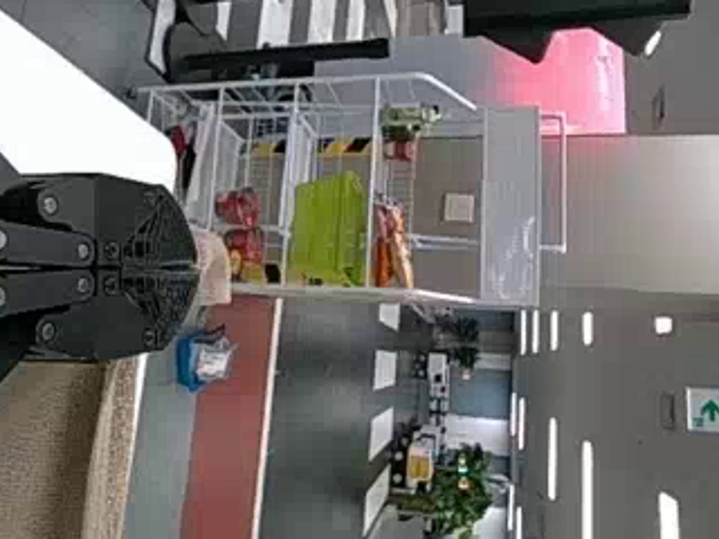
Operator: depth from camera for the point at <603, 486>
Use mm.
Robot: Roughly 5205mm
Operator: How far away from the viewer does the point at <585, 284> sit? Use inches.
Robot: Roughly 78.5in
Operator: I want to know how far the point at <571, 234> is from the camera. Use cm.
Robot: Roughly 204.6cm
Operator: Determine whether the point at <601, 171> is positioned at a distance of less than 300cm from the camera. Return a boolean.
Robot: True
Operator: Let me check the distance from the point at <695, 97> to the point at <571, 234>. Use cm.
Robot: Roughly 229.8cm
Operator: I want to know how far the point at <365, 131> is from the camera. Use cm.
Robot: Roughly 191.3cm
